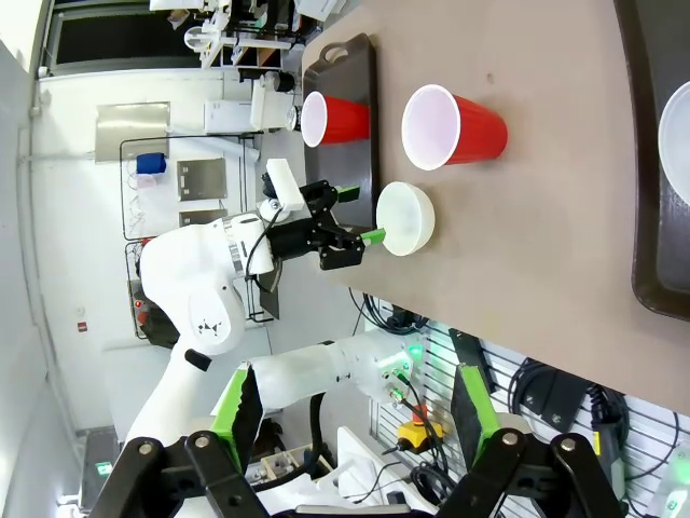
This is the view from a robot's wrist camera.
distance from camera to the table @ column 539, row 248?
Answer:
1.4 feet.
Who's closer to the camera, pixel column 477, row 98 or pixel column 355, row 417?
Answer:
Pixel column 477, row 98.
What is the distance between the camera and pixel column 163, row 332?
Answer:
11.7 feet.
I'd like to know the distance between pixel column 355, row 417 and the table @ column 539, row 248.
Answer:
8.3 feet.
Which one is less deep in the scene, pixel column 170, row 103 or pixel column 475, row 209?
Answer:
Pixel column 475, row 209.
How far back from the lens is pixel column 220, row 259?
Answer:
1.6 feet.
